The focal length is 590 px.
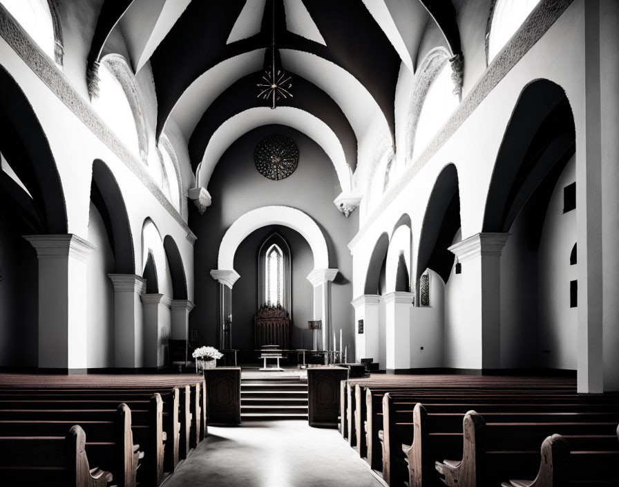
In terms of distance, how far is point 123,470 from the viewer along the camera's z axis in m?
3.40

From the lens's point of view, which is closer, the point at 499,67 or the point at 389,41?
the point at 499,67

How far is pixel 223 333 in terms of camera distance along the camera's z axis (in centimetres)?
1758

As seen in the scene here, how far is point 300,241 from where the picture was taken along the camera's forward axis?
1998cm

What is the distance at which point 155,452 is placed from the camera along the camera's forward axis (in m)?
4.23

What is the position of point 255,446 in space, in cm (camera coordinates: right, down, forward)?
(-60, 227, 665)

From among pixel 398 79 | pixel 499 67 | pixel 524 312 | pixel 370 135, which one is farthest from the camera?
pixel 370 135

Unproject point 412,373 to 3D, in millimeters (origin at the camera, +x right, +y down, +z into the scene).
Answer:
(2246, 2851, 12992)

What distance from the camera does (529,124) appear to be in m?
7.29

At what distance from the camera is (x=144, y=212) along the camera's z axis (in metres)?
12.3

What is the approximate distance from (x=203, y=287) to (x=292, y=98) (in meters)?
6.14

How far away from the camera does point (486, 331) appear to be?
7.95m

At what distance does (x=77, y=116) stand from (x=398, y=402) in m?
6.58

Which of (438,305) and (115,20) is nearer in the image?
(115,20)

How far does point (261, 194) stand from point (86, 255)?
31.7 ft

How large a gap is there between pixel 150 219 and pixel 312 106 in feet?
20.3

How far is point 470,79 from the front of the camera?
8586 mm

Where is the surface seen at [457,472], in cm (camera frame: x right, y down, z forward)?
(78, 121, 313)

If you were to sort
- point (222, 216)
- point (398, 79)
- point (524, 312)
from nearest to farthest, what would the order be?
point (524, 312) < point (398, 79) < point (222, 216)

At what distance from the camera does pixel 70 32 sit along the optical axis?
28.2 ft

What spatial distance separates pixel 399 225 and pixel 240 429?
6210 millimetres

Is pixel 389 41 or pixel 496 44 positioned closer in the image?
pixel 496 44

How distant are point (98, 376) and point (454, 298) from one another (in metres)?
8.43
